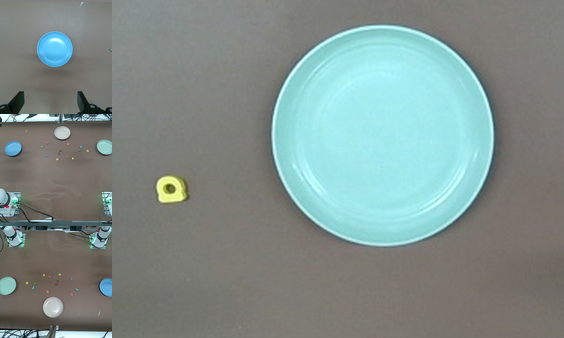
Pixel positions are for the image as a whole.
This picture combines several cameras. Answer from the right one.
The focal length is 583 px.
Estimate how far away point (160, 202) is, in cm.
55.3
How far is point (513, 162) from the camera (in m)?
0.55
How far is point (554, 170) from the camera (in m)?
0.55
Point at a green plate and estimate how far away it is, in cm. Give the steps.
Pixel: (383, 135)
Opposite edges: (271, 135), (494, 135)
Span in pixels = 494 - 271 = 223 px
Physical span: about 19.9 cm
Distance from the camera = focal length * physical span / span in pixels = 583 * 19.9 / 223 = 52.0 cm
